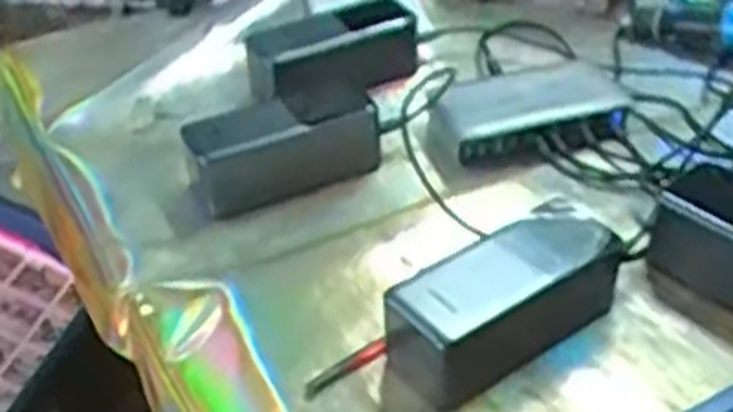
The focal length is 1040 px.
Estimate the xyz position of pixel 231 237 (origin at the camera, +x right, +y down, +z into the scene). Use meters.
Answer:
(-0.085, 0.020, 0.662)

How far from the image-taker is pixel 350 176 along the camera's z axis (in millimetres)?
717

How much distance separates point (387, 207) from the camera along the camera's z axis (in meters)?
0.681

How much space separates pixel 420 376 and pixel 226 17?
1.444ft

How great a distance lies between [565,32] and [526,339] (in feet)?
1.333

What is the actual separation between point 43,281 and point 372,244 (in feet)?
1.815

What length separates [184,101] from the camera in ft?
2.509

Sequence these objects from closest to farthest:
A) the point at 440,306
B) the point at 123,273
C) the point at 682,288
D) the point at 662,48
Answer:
1. the point at 440,306
2. the point at 682,288
3. the point at 123,273
4. the point at 662,48

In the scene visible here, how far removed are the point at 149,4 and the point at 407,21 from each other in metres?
0.233

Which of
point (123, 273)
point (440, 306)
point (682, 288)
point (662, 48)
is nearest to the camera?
point (440, 306)

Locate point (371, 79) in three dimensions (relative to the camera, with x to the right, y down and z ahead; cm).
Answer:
(0.3, -9.4, 77.6)

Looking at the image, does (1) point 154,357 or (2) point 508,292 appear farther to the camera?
(1) point 154,357

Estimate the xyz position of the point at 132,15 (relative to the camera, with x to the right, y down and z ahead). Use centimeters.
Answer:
(-20.2, -16.5, 90.7)

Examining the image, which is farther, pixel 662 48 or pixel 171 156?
pixel 662 48

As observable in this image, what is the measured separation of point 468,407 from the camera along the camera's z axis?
533 mm

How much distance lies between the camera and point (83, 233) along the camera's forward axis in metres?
0.711

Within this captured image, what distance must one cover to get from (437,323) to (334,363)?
0.071 meters

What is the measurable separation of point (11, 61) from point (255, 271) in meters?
0.321

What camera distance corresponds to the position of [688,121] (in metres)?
0.710

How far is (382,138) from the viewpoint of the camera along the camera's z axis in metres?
0.716

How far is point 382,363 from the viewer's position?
547 mm

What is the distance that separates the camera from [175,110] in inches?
29.87

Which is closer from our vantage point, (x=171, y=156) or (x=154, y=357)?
(x=154, y=357)
